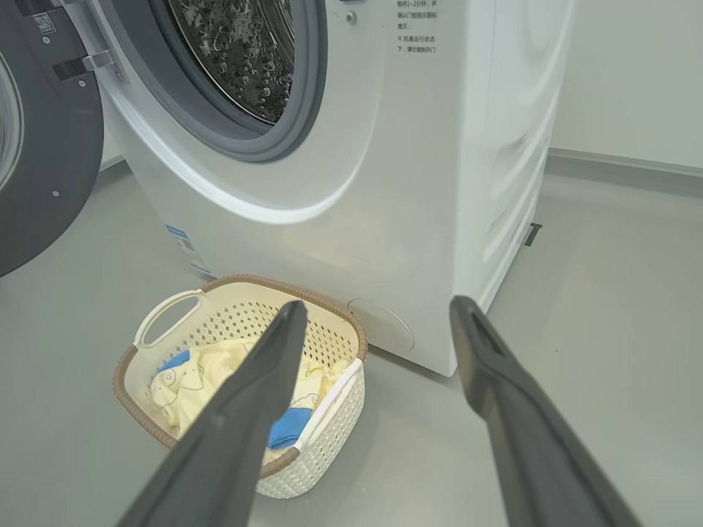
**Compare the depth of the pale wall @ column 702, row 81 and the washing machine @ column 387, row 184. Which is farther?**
the pale wall

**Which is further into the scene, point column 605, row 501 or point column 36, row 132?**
point column 36, row 132

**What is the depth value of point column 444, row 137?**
~277 mm

